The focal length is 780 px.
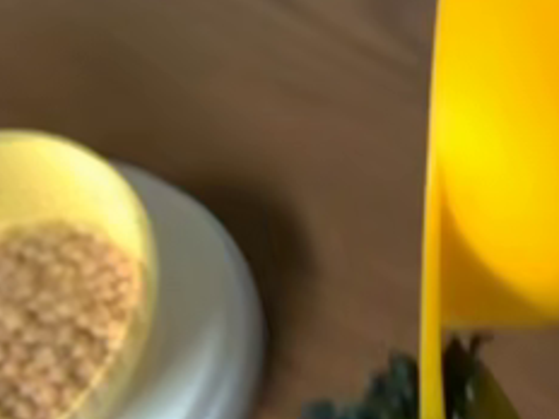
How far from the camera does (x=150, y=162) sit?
1.248ft

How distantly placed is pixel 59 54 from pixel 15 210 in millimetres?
141

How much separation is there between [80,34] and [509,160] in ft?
1.21

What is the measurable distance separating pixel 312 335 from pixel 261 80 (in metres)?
0.14

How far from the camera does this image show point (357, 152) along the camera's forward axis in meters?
0.36

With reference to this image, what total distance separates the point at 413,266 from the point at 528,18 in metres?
0.24

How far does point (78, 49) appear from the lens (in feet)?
1.40

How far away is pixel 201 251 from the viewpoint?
0.31 metres

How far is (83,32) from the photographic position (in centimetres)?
43.1

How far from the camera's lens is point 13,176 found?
29.9 centimetres

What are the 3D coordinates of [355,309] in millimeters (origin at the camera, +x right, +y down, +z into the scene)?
(33, 41, 325)

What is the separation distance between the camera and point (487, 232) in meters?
0.10

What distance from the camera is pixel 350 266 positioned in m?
0.34

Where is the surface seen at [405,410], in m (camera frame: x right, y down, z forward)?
(0.013, 0.020, 0.079)

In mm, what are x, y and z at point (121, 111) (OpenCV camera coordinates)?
(-75, -49, 399)

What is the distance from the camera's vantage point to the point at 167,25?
424mm
